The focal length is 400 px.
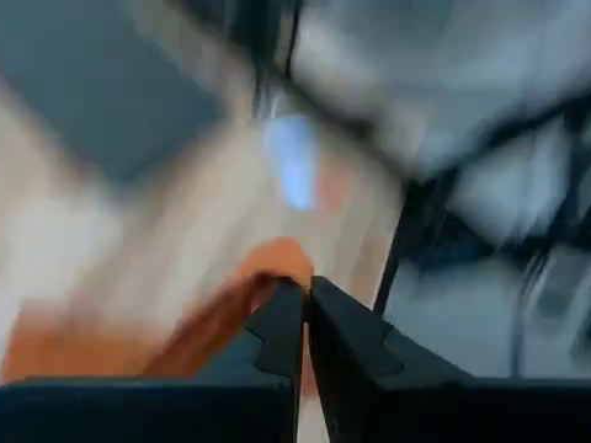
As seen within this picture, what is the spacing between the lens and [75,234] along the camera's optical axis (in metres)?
0.43

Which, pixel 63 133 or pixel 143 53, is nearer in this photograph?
pixel 63 133

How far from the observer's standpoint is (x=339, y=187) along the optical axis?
695 millimetres

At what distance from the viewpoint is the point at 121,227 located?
462mm

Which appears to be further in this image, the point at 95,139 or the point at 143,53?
the point at 143,53

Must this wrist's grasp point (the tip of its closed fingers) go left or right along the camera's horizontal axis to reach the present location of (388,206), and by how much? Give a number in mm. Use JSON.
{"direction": "right", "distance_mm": 167}

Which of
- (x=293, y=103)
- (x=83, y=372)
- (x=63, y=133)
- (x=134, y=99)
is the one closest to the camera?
(x=83, y=372)

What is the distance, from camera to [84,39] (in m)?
0.52

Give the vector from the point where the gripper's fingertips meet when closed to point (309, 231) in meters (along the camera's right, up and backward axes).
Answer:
(0.019, 0.004, -0.509)

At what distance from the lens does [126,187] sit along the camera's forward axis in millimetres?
485

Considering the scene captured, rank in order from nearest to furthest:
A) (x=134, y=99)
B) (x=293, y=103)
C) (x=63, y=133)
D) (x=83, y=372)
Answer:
1. (x=83, y=372)
2. (x=63, y=133)
3. (x=134, y=99)
4. (x=293, y=103)

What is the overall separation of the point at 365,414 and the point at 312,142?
25.75 inches

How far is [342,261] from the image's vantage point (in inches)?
24.94

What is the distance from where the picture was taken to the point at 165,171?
524 millimetres

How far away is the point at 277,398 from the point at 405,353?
3.7 centimetres

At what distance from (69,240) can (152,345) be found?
14.8 cm

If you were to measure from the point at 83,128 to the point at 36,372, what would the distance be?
11.15 inches

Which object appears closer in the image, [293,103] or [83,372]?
[83,372]

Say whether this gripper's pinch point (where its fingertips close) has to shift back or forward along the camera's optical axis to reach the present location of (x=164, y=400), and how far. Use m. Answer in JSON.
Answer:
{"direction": "back", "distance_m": 0.076}

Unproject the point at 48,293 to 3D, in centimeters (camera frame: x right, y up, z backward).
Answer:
(-25.6, -7.5, -39.2)

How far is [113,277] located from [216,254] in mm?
131

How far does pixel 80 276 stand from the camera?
41.6 centimetres

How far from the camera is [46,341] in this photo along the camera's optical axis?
0.38m

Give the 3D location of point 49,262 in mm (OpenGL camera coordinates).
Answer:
(-262, -44, -404)

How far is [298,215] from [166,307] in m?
0.25

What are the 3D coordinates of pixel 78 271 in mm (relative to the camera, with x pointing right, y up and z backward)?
(-237, -54, -416)

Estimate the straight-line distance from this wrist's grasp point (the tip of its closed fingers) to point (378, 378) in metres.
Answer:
0.05
